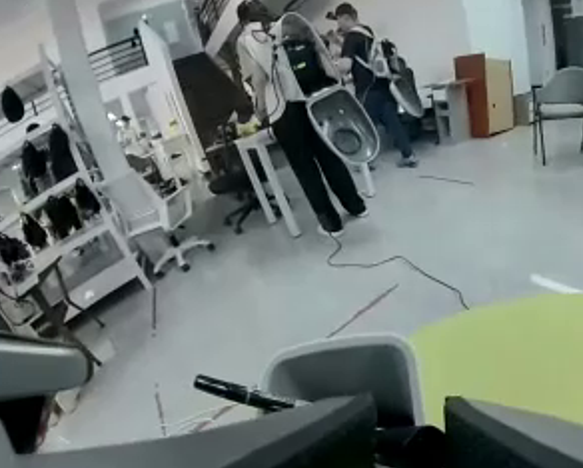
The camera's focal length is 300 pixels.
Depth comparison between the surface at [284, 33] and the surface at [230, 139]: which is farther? surface at [230, 139]
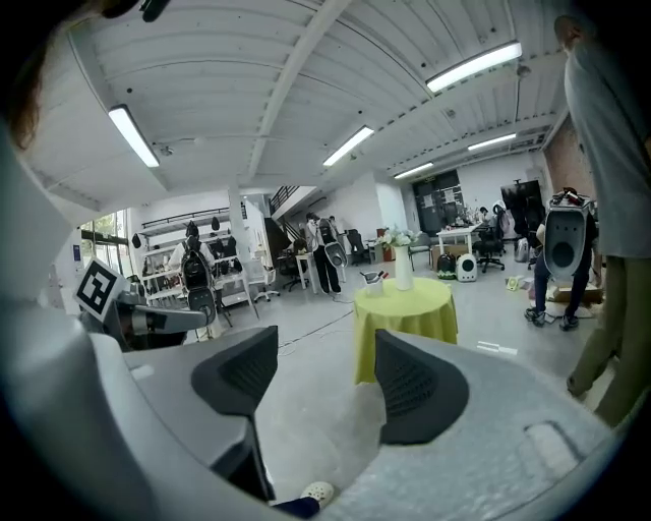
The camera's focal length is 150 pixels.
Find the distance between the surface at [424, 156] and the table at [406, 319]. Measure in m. 4.80
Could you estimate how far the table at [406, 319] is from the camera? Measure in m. 0.52
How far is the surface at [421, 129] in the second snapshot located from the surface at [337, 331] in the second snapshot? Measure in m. 3.91
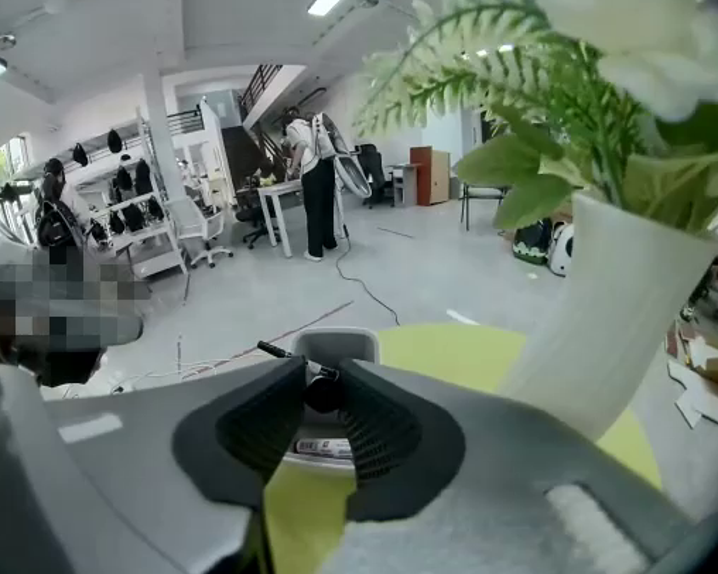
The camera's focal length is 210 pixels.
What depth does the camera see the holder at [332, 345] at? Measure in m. 0.23
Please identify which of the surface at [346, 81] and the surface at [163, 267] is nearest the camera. surface at [163, 267]
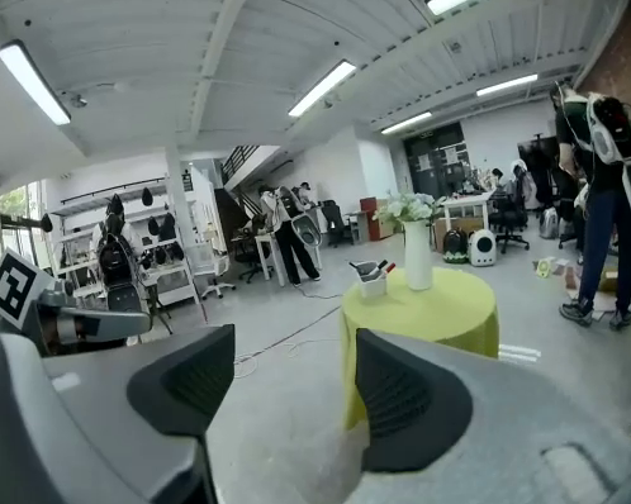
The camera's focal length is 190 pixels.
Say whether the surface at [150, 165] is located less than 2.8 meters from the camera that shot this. No
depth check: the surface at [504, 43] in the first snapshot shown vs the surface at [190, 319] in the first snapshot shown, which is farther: surface at [504, 43] in the first snapshot shown
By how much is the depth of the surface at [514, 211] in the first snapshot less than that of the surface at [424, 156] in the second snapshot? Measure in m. 1.90
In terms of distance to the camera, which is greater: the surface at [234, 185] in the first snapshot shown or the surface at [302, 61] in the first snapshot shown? surface at [234, 185] in the first snapshot shown
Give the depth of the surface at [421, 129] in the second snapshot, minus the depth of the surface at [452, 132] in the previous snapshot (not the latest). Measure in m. -1.04
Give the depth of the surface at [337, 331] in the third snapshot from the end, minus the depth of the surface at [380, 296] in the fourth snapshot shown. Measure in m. 0.92
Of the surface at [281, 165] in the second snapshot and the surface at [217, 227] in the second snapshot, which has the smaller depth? surface at [217, 227] in the second snapshot
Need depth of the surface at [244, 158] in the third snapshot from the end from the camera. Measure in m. 2.51
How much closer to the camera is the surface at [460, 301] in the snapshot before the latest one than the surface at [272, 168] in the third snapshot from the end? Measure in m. 1.75
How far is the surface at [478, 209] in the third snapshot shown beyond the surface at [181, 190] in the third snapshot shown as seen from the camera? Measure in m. 1.06
